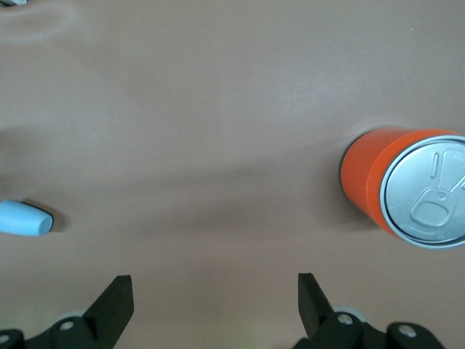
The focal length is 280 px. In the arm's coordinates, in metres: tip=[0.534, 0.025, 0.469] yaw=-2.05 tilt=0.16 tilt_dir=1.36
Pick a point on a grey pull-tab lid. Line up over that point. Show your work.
Grey pull-tab lid: at (422, 195)
Spot straight below the gripper: (260, 169)
Gap right in the picture ≈ 0.239 m
Gap up in the picture ≈ -0.010 m
Picture right, in the arm's axes = (cos(yaw), sin(yaw)) = (cos(-2.05), sin(-2.05)) = (-0.461, -0.887)
Picture up, in the arm's axes = (-sin(yaw), cos(yaw)) = (0.887, -0.461)
Move = gap right × picture right + gap up × picture up = 0.239 × (-0.461, -0.887) + (-0.010) × (0.887, -0.461) = (-0.119, -0.207) m
Goal = tip + move = (0.534, 0.025) + (-0.119, -0.207) = (0.415, -0.182) m
Length of the move = √((-0.119)² + (-0.207)²) = 0.239 m
Lined up already (within 0.02 m)? 0.239 ≥ 0.02, so no
